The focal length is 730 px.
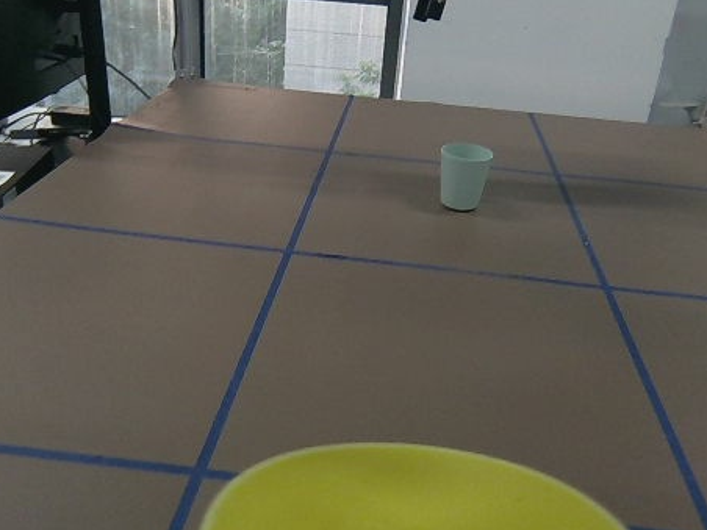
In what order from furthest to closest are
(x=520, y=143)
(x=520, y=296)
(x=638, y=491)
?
(x=520, y=143), (x=520, y=296), (x=638, y=491)

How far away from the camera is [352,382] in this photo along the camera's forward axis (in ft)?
2.225

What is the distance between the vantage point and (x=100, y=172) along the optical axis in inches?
42.13

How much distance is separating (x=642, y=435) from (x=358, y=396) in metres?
0.250

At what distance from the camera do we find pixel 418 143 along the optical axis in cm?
129.5

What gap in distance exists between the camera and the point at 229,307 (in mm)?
776

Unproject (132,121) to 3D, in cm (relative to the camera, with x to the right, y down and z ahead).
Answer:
(-39.8, -25.9, 129.4)

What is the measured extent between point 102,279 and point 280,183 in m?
0.358

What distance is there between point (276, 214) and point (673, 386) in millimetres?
532

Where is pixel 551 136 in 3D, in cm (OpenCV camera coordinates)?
(37.7, -24.5, 138.5)

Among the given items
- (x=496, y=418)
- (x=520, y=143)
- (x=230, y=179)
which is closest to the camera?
(x=496, y=418)

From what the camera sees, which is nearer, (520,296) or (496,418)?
(496,418)

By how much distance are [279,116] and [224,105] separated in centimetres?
11.9

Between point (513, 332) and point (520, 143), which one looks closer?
point (513, 332)

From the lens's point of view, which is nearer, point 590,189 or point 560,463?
point 560,463

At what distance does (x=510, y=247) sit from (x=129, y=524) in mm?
606

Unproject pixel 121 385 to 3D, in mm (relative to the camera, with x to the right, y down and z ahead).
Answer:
(-206, 107, 645)

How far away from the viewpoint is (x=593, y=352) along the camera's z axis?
2.463 feet

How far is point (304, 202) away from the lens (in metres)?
1.030

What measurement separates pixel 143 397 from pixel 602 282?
21.91 inches

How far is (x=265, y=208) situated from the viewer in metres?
1.003

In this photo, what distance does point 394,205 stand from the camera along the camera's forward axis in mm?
1047

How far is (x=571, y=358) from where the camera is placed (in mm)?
739
